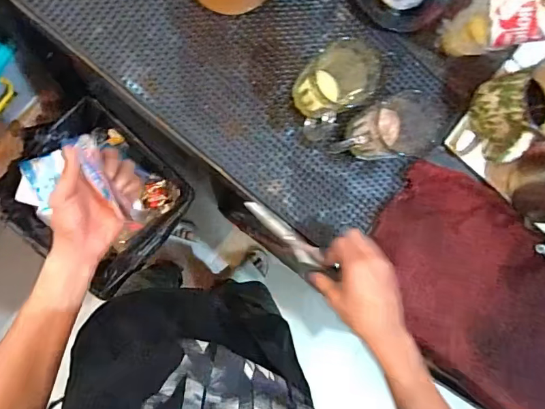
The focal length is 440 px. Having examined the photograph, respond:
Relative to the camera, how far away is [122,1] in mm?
567

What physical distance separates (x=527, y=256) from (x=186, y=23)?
0.593 m

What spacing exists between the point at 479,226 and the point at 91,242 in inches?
21.25

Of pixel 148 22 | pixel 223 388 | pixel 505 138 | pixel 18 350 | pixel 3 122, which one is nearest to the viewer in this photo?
pixel 223 388

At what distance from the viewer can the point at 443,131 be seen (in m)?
0.690

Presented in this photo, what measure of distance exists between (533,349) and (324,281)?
38.9cm

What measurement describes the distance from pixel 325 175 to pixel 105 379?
39.6 cm

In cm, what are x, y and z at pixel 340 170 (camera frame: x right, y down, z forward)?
(9.2, -4.7, 64.6)

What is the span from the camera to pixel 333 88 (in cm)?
61.7

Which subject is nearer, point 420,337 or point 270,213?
point 270,213

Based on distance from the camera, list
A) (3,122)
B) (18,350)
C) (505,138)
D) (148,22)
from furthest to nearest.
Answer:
(3,122)
(505,138)
(148,22)
(18,350)

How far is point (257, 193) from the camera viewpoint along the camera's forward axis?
61.6cm

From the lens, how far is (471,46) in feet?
2.063

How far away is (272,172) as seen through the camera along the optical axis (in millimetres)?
621

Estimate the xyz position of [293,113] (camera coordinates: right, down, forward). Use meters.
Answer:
(0.024, -0.125, 0.624)

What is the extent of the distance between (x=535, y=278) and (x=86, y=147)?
663 millimetres

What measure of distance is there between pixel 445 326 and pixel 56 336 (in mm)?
555

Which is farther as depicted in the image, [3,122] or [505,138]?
[3,122]

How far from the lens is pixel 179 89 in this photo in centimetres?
59.0

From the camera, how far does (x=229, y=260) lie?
146.9cm

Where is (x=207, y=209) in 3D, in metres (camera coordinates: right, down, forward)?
(-0.222, 0.018, 1.439)

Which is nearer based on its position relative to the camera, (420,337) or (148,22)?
(148,22)

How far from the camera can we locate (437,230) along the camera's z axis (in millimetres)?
672
